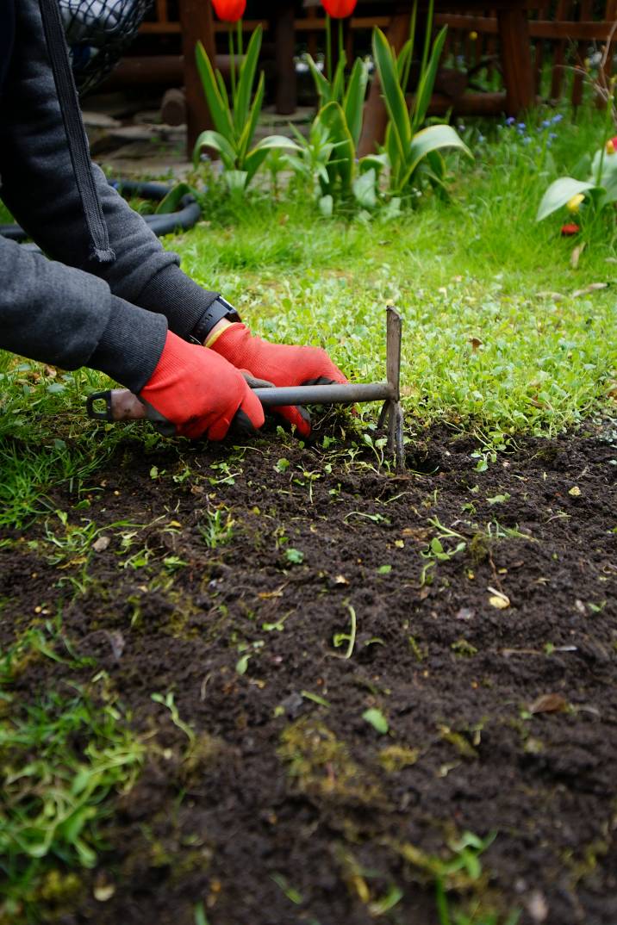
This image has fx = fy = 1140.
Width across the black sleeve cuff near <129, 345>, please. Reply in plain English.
8 cm wide.

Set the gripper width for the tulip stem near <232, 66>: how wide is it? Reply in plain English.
Around 1 cm, I'd say.

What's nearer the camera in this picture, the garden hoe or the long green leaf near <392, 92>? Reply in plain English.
Closer: the garden hoe

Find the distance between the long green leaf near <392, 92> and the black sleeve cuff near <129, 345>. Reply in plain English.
Just about 92 cm.

